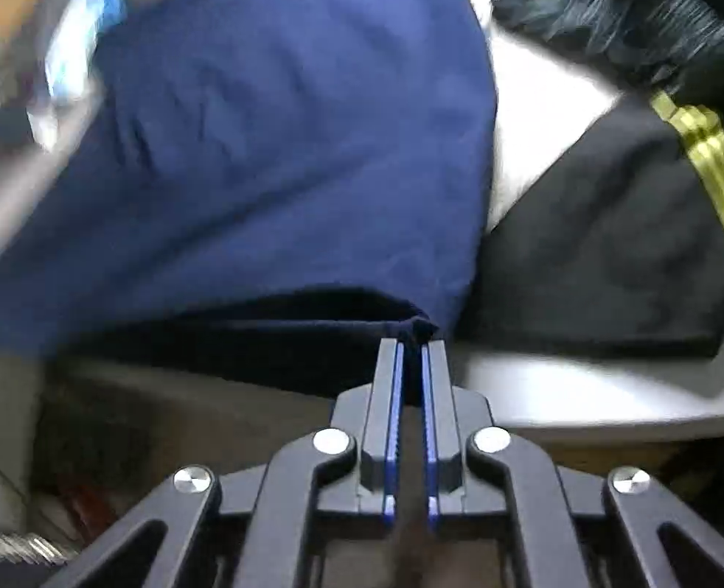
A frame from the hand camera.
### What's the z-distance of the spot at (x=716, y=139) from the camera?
16.6 centimeters.

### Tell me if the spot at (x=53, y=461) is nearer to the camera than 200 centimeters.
Yes.

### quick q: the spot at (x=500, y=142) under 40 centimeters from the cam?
Yes.

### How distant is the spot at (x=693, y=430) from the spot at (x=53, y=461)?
125.1 centimeters.

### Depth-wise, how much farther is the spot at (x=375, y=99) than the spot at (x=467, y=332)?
7.3 centimeters.

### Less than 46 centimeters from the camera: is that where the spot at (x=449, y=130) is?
Yes.

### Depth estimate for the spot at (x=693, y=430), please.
17.9 centimeters.

